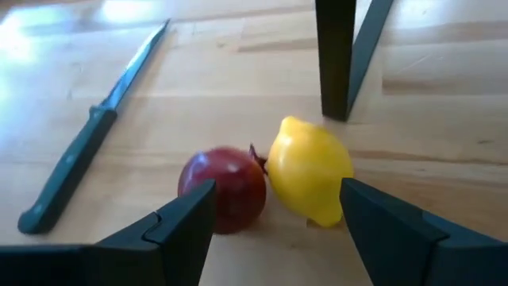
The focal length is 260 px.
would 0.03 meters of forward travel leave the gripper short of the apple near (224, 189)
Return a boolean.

false

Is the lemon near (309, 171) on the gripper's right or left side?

The lemon near (309, 171)? right.

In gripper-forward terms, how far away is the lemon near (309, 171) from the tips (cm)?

Around 1.6 centimeters to go.

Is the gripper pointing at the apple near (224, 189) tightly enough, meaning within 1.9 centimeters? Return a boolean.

false

